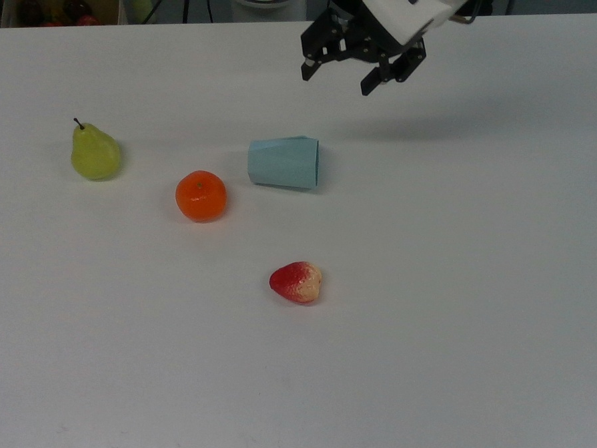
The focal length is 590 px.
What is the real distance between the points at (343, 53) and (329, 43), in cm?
2.9
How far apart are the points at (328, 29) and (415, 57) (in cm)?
12.6
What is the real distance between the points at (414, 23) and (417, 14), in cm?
1.0
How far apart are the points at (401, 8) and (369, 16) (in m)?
0.083
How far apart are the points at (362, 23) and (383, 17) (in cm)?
8.5
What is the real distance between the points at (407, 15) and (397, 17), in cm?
1.1
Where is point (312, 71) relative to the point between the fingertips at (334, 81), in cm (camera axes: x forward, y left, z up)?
-4.3, 2.9, 0.2
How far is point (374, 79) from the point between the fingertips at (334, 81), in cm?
5.3
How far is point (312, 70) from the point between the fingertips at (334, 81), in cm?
5.3
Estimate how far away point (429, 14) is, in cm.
59.3
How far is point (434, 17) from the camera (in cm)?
60.5
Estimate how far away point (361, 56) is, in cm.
72.2
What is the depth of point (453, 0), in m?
0.601
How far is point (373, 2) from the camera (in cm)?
58.5
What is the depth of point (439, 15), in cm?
60.9
